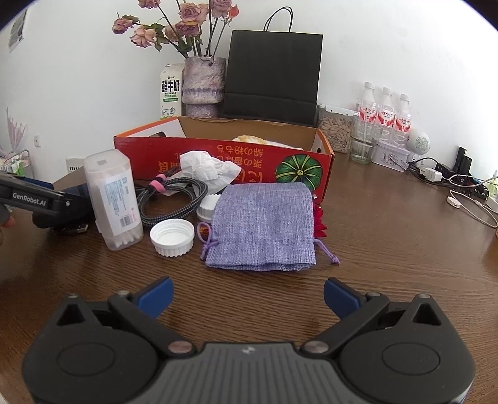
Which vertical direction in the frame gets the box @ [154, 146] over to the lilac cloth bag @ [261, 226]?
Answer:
down
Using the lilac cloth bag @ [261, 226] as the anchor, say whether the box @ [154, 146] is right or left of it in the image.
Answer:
left
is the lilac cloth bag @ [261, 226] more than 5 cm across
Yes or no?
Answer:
Yes
